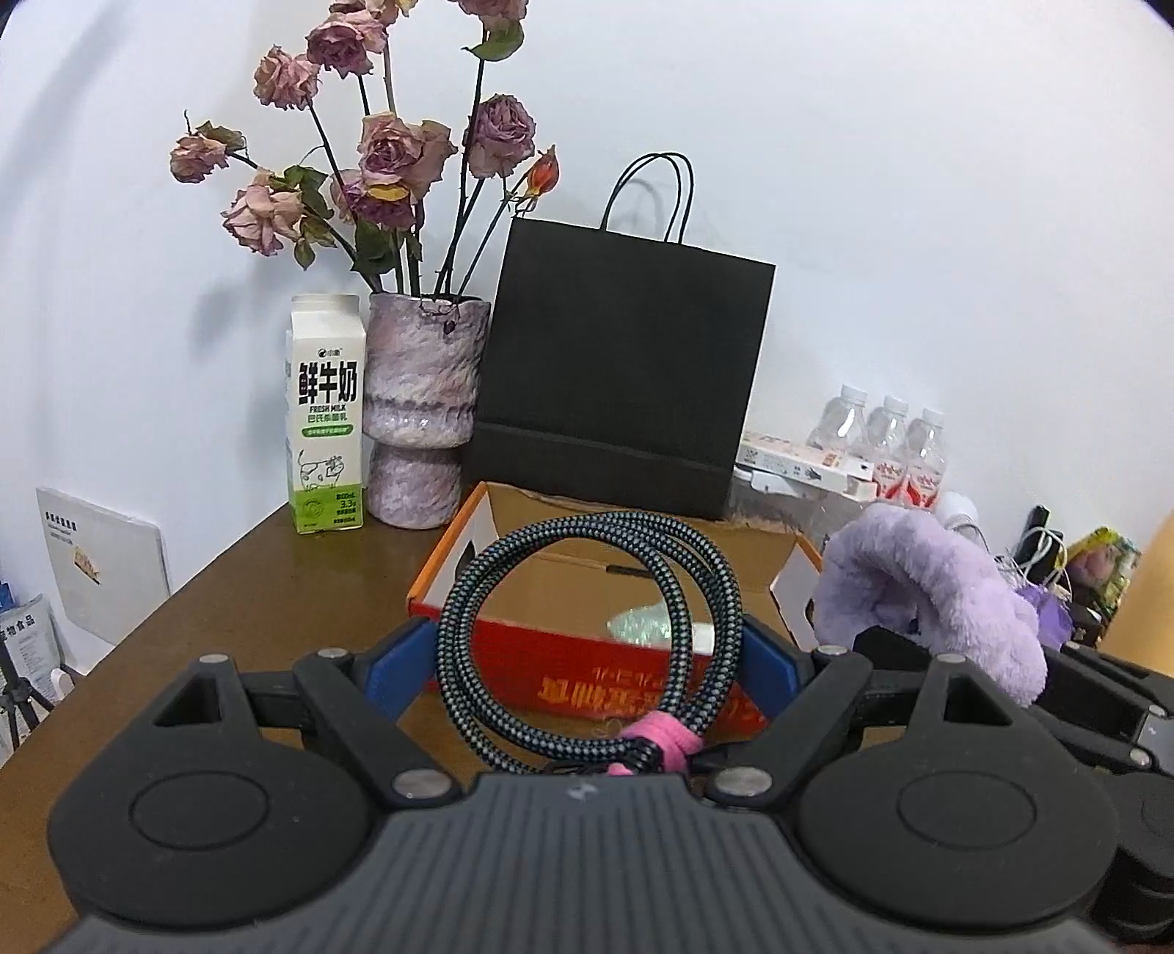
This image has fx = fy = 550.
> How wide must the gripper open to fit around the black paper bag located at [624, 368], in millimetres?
255
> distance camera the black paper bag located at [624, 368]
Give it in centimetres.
50.0
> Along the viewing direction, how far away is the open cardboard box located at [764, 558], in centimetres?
54.0
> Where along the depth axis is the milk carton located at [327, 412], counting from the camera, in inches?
18.8
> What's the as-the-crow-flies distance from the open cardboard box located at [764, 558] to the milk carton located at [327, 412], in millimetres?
458
